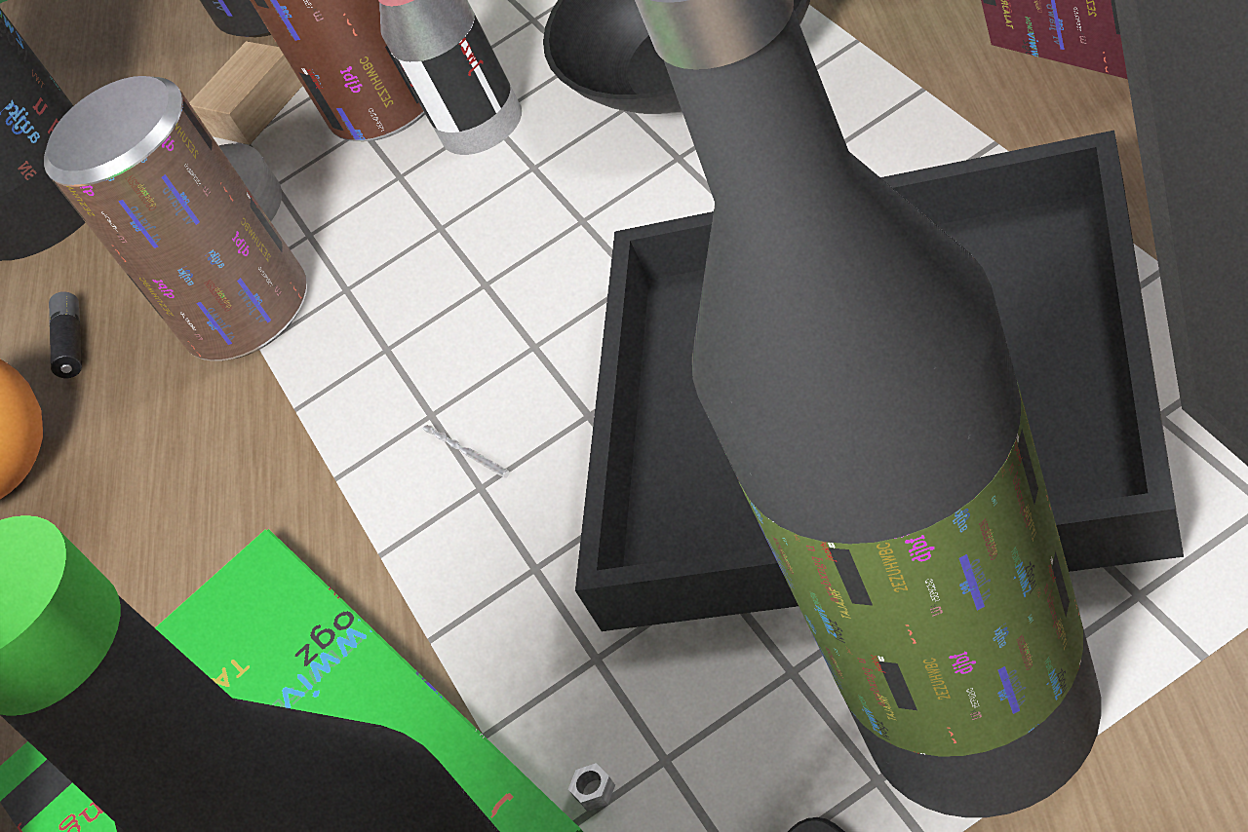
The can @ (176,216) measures 6.4 cm across.
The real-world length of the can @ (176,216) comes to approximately 13.3 cm.
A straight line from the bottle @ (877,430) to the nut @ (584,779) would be 23.6 cm long.
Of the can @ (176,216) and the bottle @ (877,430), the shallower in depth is the bottle.
